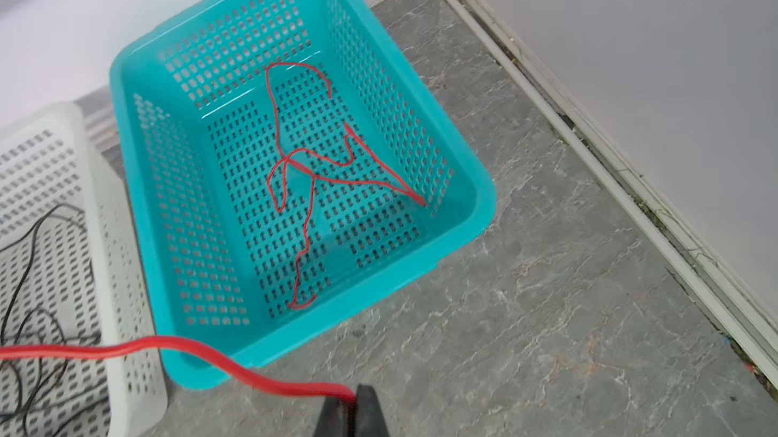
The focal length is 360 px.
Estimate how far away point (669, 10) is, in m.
0.278
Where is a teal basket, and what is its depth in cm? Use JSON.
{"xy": [219, 245], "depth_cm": 36.9}
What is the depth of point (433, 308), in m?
0.330
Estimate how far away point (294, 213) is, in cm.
38.8
